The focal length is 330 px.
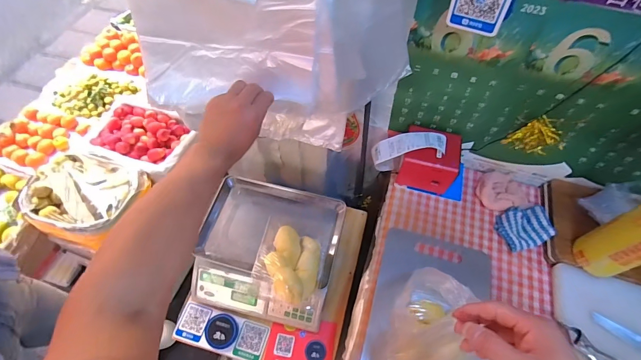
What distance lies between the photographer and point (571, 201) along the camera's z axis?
781 mm

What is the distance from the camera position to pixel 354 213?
97.7 centimetres

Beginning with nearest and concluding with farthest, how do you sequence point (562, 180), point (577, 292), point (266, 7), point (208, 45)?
point (266, 7)
point (208, 45)
point (577, 292)
point (562, 180)

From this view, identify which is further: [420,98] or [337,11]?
[420,98]

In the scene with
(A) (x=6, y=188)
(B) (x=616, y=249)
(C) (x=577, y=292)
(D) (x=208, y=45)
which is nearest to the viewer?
(D) (x=208, y=45)

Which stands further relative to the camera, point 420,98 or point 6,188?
point 6,188

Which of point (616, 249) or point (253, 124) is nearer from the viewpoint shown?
point (253, 124)

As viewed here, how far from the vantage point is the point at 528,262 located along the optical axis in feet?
2.472

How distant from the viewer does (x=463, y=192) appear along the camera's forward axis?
837 mm

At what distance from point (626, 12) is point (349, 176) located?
72.9 centimetres

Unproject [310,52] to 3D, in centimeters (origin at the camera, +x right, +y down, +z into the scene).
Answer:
(-1.4, -18.1, 47.5)

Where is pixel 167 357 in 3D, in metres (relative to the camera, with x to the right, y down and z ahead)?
(-0.593, 0.690, 1.296)

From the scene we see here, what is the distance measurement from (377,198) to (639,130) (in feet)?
1.912

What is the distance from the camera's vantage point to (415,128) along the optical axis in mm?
805

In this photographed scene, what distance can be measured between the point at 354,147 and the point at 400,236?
33.2cm

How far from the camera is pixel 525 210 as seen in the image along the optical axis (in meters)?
0.783

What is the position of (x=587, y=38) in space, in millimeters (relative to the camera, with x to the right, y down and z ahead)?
(464, -245, 580)

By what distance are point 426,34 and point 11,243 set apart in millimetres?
1433

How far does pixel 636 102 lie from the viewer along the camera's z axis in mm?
646

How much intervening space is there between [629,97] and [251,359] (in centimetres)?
96.9

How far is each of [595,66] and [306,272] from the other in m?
0.680

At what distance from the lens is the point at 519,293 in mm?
717

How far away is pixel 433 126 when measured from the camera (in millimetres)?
806
